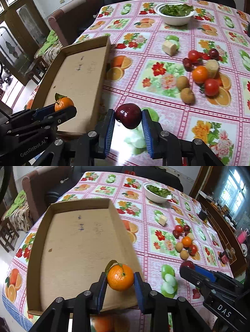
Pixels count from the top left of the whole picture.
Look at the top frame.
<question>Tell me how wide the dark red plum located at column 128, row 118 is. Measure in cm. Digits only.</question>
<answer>2.8</answer>
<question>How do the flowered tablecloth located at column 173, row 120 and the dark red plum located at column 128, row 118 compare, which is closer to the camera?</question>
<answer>dark red plum</answer>
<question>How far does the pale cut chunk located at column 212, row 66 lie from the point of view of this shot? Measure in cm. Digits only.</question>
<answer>17.8</answer>
